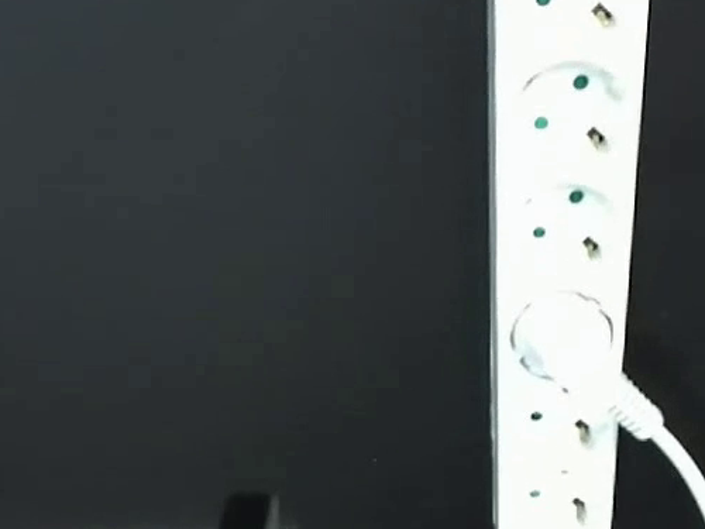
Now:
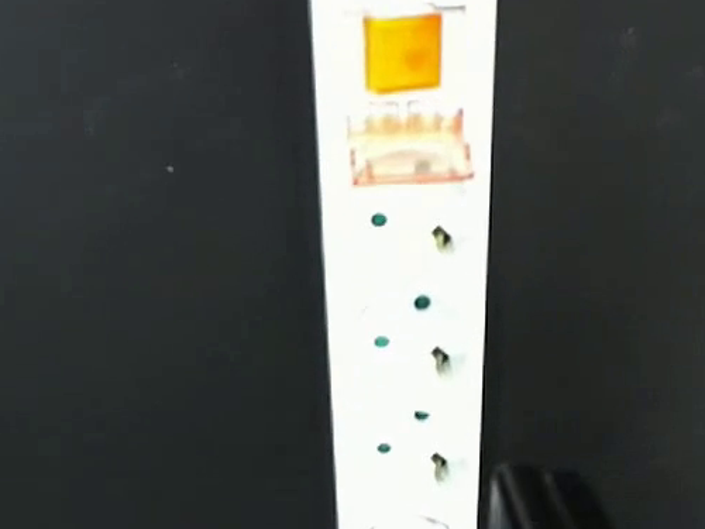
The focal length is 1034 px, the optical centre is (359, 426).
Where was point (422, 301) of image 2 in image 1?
[581, 80]
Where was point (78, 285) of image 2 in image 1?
[263, 82]
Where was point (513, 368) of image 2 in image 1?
[661, 162]
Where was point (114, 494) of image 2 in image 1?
[286, 292]
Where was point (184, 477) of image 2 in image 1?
[349, 275]
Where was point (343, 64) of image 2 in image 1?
out of view
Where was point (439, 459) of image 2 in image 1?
[591, 243]
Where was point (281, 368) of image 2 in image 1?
[443, 164]
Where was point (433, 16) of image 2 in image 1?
out of view
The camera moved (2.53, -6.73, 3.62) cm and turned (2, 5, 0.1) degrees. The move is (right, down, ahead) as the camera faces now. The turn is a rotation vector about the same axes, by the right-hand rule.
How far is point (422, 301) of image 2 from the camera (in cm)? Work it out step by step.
In image 1: (581, 80)
Lens distortion: small
With the camera's turn undone = (581, 80) rotated by (-2, -5, -0.1) degrees = (486, 124)
Disparity in y = 124 - 301 = -177 px
Pixels from centre = 124 - 426 = -302 px
Depth = (focal length * move down - pixels from centre * move ahead) / disparity = (1034 * (-6.73) - (-302) * 3.62) / (-177) = (-6958.82 - (-1093.24)) / (-177) = -5865.58 / (-177) = 33.1 cm
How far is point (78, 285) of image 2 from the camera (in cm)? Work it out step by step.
In image 1: (263, 82)
Lens distortion: small
With the camera's turn undone = (263, 82) rotated by (-2, -5, -0.1) degrees = (172, 118)
Disparity in y = 118 - 285 = -167 px
Pixels from centre = 118 - 426 = -308 px
Depth = (focal length * move down - pixels from centre * move ahead) / disparity = (1034 * (-6.73) - (-308) * 3.62) / (-167) = (-6958.82 - (-1114.96)) / (-167) = -5843.86 / (-167) = 35.0 cm
